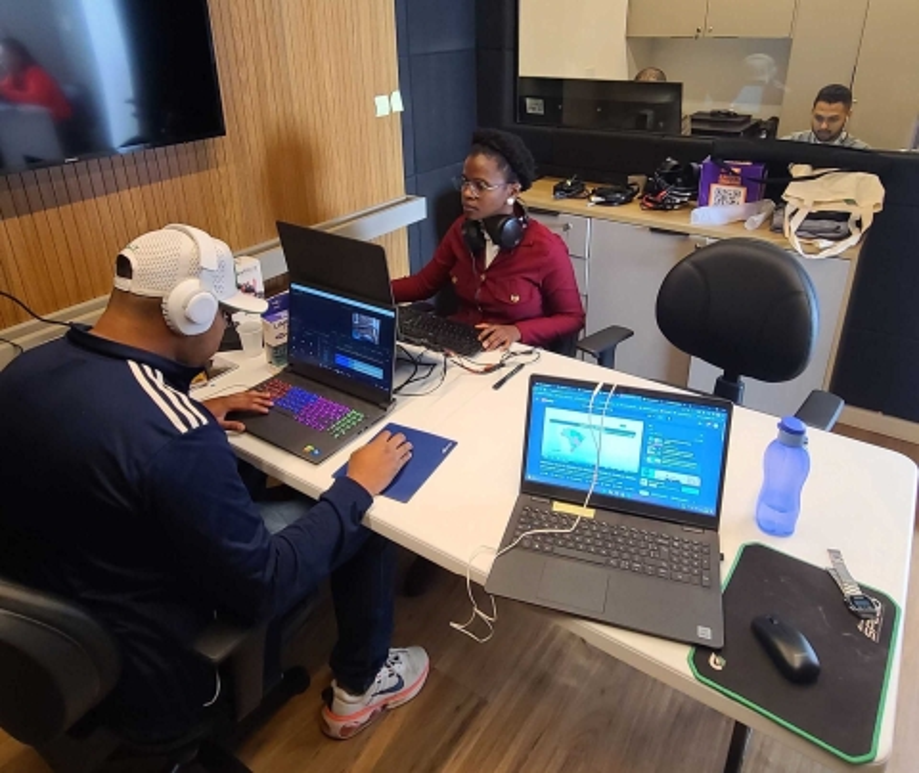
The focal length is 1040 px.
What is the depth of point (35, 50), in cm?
223.6
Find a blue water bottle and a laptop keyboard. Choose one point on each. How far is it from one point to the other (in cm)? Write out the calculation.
Blue water bottle: pixel (784, 479), depth: about 175.7 cm
Laptop keyboard: pixel (617, 546), depth: about 173.1 cm
Gap across the image: about 30.6 cm
Depth gap = 175.7 - 173.1 = 2.6 cm
Total distance = sqrt(gap across the image^2 + depth gap^2) = sqrt(30.6^2 + 2.6^2) = 30.7 cm
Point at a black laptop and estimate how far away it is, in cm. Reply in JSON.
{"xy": [625, 509], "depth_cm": 179.7}
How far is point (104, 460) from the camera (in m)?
1.549
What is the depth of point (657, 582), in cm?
166.2
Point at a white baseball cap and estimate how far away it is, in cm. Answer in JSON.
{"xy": [182, 265], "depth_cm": 169.9}
